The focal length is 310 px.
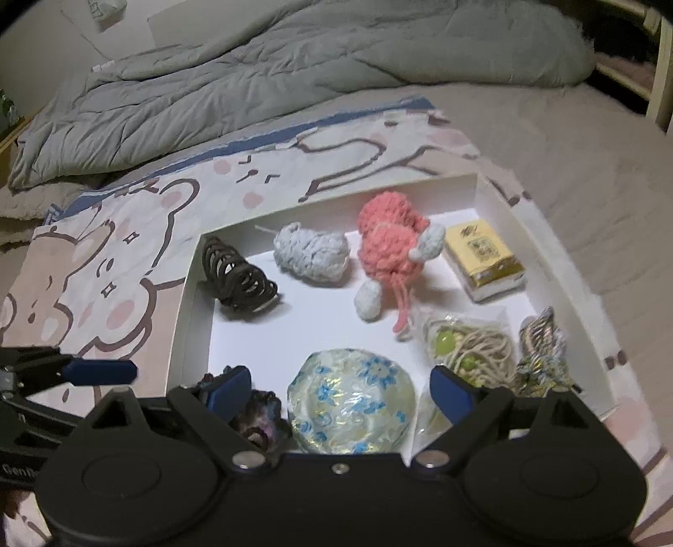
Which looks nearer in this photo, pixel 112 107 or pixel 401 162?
pixel 401 162

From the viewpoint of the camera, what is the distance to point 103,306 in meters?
0.34

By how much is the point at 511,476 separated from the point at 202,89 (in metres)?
0.85

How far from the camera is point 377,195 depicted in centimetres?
29.6

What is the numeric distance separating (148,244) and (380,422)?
1.334ft

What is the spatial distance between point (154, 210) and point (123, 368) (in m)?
0.41

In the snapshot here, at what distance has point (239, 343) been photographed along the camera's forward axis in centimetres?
27.7

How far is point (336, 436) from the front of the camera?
18.0 cm

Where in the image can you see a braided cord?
(541, 351)

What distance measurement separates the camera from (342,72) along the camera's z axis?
0.59m

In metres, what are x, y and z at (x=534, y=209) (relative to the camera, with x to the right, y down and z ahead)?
(0.205, -0.089, 0.284)

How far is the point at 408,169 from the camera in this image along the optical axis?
0.38m

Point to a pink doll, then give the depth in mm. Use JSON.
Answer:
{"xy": [389, 257], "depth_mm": 238}

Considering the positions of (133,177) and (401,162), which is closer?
(401,162)

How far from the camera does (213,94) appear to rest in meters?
0.58

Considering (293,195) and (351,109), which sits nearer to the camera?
(293,195)

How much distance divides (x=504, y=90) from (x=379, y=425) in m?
0.79

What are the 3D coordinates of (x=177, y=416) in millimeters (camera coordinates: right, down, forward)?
(-45, 34, 71)

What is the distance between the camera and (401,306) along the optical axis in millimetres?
244
